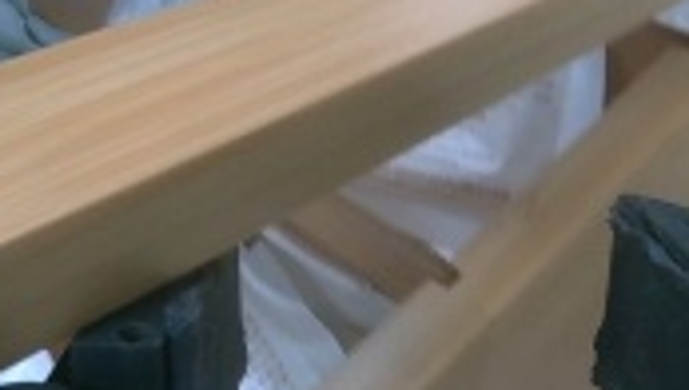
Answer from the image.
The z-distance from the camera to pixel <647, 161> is 143 mm.
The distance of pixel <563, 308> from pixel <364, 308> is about 34 mm.
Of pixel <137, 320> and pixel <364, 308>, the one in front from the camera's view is pixel <137, 320>.
